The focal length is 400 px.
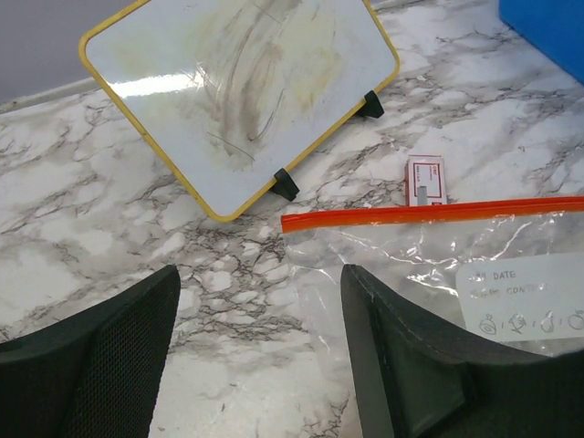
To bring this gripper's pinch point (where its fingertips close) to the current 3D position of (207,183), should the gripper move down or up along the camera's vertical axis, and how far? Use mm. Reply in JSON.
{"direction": "up", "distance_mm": 55}

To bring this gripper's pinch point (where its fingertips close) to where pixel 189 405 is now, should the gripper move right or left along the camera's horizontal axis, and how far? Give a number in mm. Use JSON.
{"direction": "left", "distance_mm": 77}

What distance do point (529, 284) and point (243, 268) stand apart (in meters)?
0.267

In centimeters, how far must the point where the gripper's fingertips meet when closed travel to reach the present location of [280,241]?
25.9

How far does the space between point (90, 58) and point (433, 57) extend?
1.356 feet

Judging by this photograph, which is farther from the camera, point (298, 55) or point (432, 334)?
point (298, 55)

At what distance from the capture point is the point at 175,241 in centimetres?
41.8

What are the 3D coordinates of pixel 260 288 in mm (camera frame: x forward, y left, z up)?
(384, 31, -68)

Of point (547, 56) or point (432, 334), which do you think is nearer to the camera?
point (432, 334)

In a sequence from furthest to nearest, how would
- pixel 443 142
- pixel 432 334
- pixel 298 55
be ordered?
1. pixel 443 142
2. pixel 298 55
3. pixel 432 334

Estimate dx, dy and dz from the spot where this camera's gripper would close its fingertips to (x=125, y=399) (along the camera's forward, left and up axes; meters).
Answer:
(-0.054, 0.029, -0.024)

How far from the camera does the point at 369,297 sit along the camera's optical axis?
11.5 cm

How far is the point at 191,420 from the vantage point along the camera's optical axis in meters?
0.329

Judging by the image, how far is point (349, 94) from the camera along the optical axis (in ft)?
1.473

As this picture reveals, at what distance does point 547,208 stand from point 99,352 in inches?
17.07

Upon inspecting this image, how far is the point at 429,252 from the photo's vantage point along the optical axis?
15.23 inches

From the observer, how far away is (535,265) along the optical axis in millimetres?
371

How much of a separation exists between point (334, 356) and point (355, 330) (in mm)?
230

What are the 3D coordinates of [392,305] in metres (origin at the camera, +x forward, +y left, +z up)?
(0.104, -0.026, -0.023)

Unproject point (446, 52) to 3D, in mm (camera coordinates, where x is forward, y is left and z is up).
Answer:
(526, -203, 219)

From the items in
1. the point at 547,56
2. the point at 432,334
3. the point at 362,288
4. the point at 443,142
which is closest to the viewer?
the point at 432,334

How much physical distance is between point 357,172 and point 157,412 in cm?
30.8

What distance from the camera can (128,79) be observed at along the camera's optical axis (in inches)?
13.72

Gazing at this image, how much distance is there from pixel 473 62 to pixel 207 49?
342 mm

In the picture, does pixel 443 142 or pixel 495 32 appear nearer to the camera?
pixel 443 142

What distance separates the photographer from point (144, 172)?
0.471 meters

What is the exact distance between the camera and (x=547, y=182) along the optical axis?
16.34 inches
